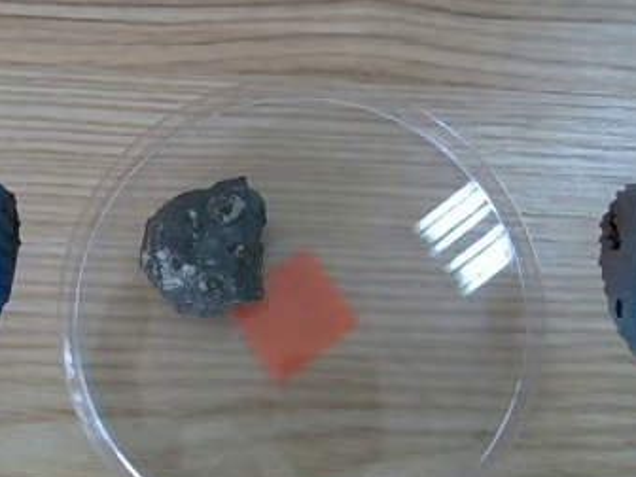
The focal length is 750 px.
What's the distance from my viewpoint to point (392, 97) (millimeters)? Tell me briefly.
Answer: 169 millimeters, roughly.
how far away is point (17, 286) from the camera in this shot
Measure in millimeters. Tell me briefly.
Answer: Maybe 158 millimeters.
Determine whether point (281, 19) or point (25, 476) is closer to the camera. Tell me briefly.
Answer: Point (25, 476), I think.
